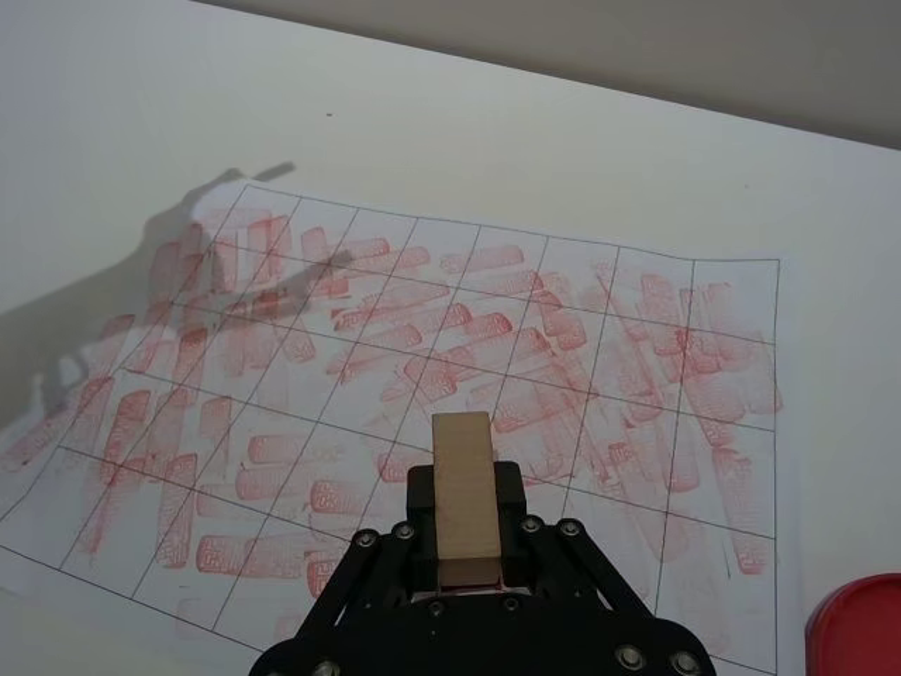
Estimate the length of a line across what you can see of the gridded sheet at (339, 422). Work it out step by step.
Physical size ~ 28.0 cm
Edge pixels: (58, 410), (773, 441)
Size in pixels = sqrt((773 - 58)**2 + (441 - 410)**2) = 716 px
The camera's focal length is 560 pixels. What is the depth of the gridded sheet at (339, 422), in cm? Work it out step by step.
Depth = focal length * physical size / size in pixels = 560 * 28.0 / 716 = 21.9 cm
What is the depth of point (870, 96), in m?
0.25
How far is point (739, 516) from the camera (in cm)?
18.2
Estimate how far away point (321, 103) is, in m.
0.33
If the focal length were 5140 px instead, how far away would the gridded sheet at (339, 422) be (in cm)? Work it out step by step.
Depth = focal length * physical size / size in pixels = 5140 * 28.0 / 716 = 201.0 cm
